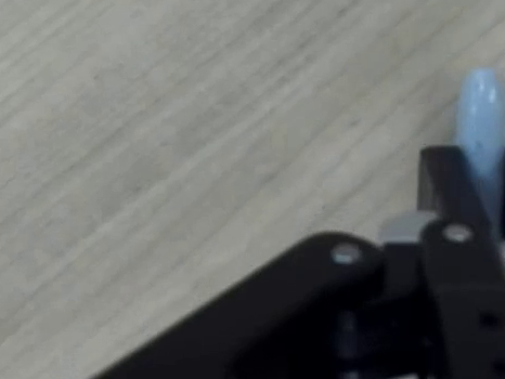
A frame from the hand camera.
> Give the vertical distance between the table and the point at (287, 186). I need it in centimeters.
~0.0 cm.
